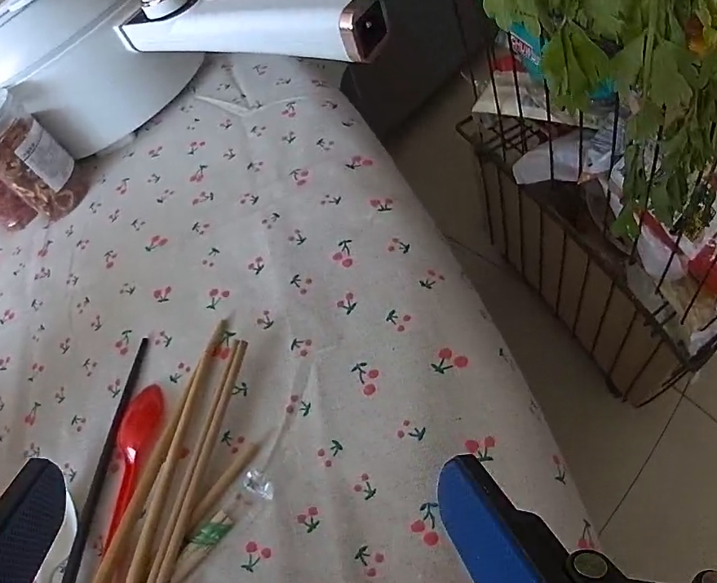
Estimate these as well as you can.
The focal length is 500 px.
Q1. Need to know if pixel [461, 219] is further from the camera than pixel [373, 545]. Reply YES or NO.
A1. YES

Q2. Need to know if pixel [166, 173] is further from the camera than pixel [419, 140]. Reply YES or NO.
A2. NO

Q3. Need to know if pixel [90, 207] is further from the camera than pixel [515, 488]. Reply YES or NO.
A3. YES

